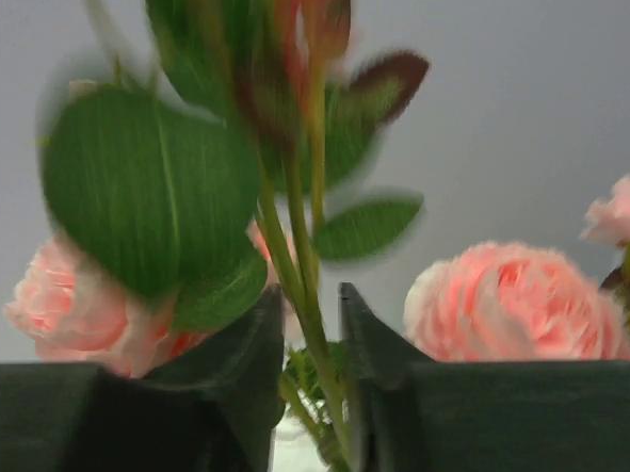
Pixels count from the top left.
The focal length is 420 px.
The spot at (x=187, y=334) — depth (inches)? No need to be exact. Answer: 5 inches
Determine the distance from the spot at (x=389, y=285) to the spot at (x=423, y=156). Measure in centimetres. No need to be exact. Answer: 19 centimetres
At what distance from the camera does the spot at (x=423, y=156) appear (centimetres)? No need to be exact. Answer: 50 centimetres
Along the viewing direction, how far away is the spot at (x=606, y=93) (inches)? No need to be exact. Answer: 18 inches
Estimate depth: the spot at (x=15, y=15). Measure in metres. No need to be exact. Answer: 0.43 metres
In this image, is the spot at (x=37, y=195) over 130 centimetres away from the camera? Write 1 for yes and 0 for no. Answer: 0
